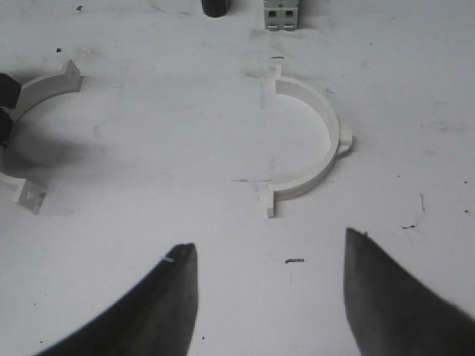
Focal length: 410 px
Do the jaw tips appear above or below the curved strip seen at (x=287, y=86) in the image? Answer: The jaw tips appear below the curved strip seen at (x=287, y=86) in the image.
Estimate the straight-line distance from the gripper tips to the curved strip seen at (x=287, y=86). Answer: The curved strip seen at (x=287, y=86) is located 0.301 m from the end effector's fingertips.
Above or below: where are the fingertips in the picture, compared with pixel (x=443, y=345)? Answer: The fingertips appear above pixel (x=443, y=345) in the picture.
